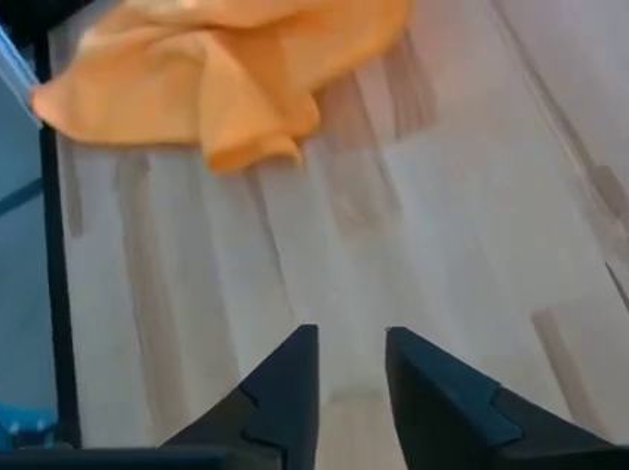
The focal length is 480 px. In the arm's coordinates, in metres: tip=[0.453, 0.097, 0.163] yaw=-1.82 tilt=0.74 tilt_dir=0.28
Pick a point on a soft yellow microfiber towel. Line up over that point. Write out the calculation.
Soft yellow microfiber towel: pixel (194, 71)
Spot straight below the gripper: (469, 375)
Gap right in the picture: about -0.185 m
Gap up in the picture: about 0.231 m
Picture right, in the arm's axes = (cos(yaw), sin(yaw)) = (cos(-1.82), sin(-1.82)) = (-0.247, -0.969)
Picture up, in the arm's axes = (-sin(yaw), cos(yaw)) = (0.969, -0.247)
Move = gap right * picture right + gap up * picture up = -0.185 * (-0.247, -0.969) + 0.231 * (0.969, -0.247) = (0.270, 0.122) m
New position = tip + move = (0.453, 0.097) + (0.270, 0.122) = (0.723, 0.219) m
Length of the move = sqrt(0.270^2 + 0.122^2) = 0.296 m
Lined up before the move (within 0.02 m)? 0.296 >= 0.02, so no
